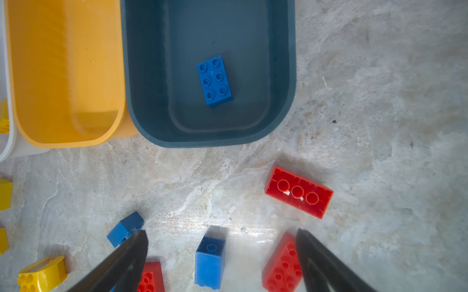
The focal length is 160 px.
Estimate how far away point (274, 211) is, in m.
0.21
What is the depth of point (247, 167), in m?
0.21
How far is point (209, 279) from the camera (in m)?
0.20
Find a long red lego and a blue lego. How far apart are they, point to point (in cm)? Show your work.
Long red lego: pixel (295, 190), depth ≈ 18.2 cm
Blue lego: pixel (212, 72), depth ≈ 19.5 cm
Gap in the image plane ≈ 15.8 cm
Depth gap = 19.5 − 18.2 = 1.3 cm
Straight-line distance = √(gap in the image plane² + depth gap²) = √(15.8² + 1.3²) = 15.9 cm
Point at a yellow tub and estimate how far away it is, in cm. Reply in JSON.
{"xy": [64, 35], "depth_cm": 25.2}
